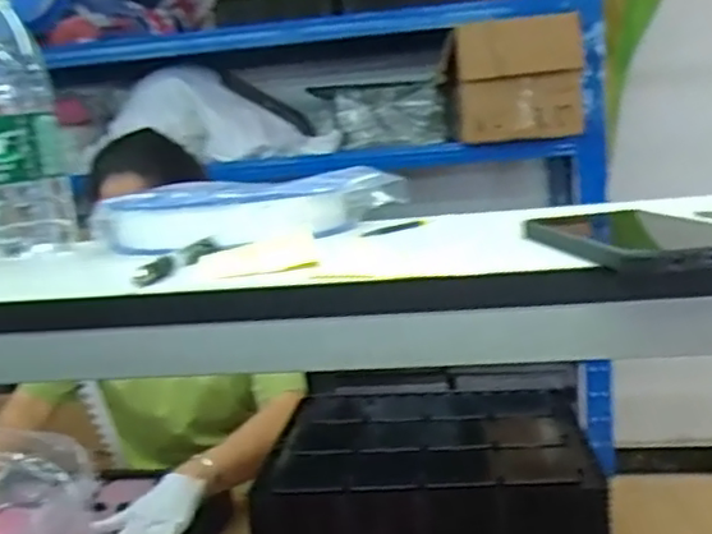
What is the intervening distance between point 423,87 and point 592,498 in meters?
1.629

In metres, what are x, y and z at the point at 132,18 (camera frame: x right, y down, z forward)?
(-0.613, -0.682, 2.088)

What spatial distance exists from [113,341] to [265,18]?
1.828 meters

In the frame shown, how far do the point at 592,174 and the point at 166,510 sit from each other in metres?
1.393

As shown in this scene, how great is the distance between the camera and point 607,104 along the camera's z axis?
6.753 ft

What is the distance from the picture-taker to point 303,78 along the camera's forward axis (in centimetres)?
230.0

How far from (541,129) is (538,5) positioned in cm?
34.2

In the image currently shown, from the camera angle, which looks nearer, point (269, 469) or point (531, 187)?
point (269, 469)

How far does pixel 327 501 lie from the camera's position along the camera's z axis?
80.4 centimetres

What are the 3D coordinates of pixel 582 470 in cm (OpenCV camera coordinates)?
(23.7, 21.4, 81.3)

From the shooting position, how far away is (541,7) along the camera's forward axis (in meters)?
1.985

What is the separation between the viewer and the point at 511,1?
79.02 inches

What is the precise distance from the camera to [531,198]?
2.634 m

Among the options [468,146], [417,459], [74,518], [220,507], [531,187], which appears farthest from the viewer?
[531,187]

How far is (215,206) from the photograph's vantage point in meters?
0.566

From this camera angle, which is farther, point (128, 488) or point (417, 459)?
point (128, 488)

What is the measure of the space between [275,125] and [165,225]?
166.1 cm

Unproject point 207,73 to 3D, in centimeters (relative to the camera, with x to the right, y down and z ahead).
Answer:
(-41.6, -54.3, 214.2)

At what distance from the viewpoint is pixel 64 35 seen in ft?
6.580

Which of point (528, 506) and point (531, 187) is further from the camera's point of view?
point (531, 187)

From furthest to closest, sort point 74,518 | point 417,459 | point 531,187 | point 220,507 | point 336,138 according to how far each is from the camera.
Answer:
point 531,187
point 336,138
point 220,507
point 417,459
point 74,518

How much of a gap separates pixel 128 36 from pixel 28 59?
1.549 m

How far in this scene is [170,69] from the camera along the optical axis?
83.14 inches
